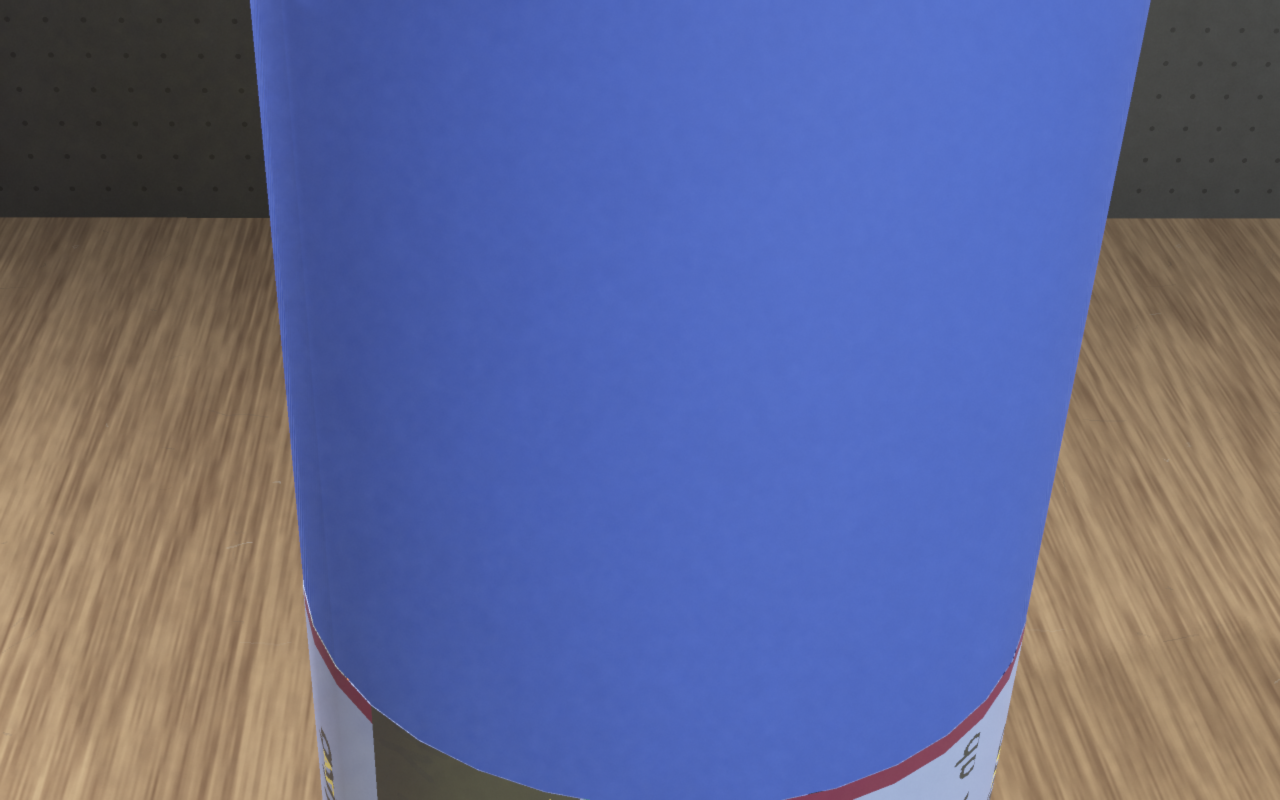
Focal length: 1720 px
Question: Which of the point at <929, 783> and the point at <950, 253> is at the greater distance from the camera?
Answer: the point at <929, 783>

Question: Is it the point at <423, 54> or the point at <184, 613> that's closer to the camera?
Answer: the point at <423, 54>

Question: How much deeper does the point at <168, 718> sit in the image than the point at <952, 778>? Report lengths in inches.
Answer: 8.3 inches

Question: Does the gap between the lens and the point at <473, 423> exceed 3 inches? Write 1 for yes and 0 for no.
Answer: 1

